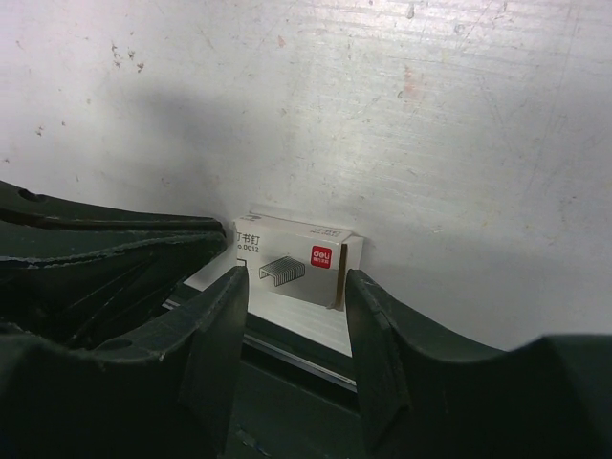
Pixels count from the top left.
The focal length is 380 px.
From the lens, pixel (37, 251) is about 0.123 meters away.
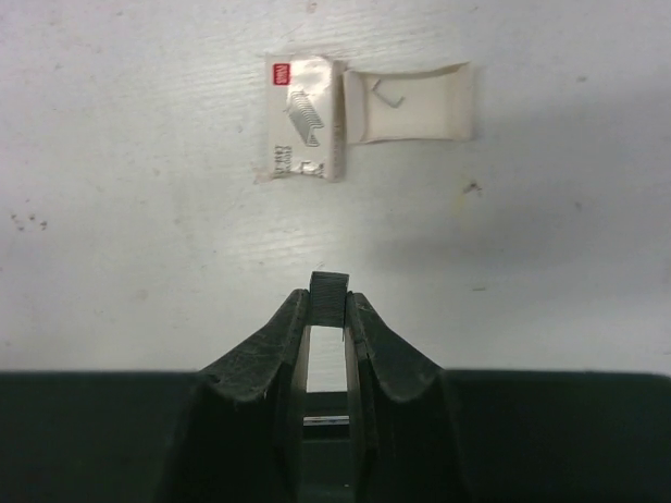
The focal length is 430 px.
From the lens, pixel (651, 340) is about 0.203 meters away.
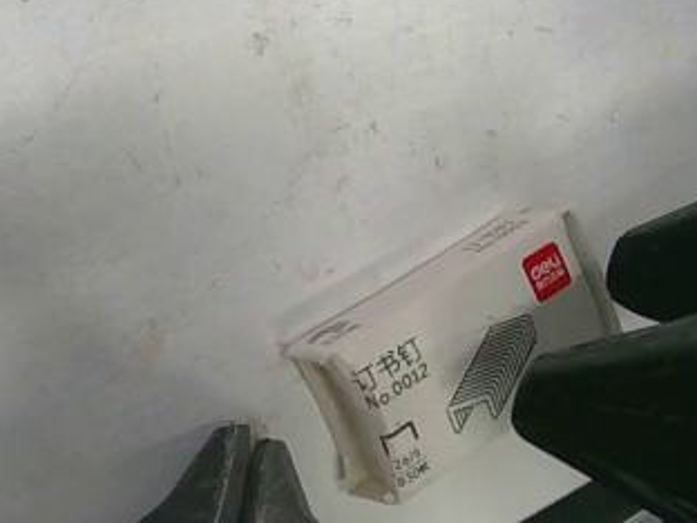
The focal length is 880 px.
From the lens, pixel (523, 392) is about 0.128 meters away.
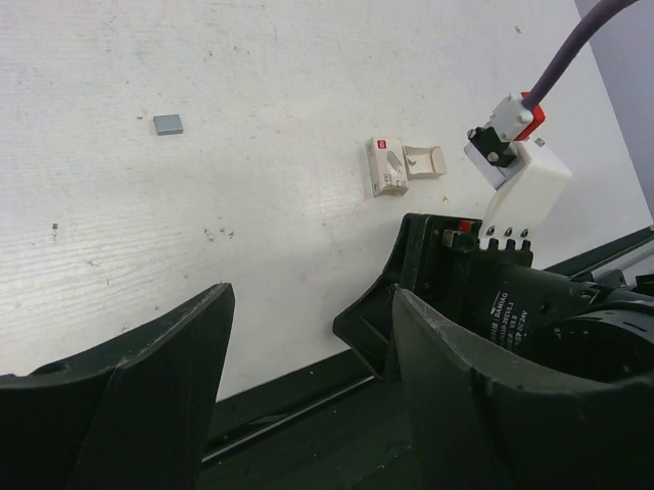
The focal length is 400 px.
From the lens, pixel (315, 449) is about 0.303 meters away.
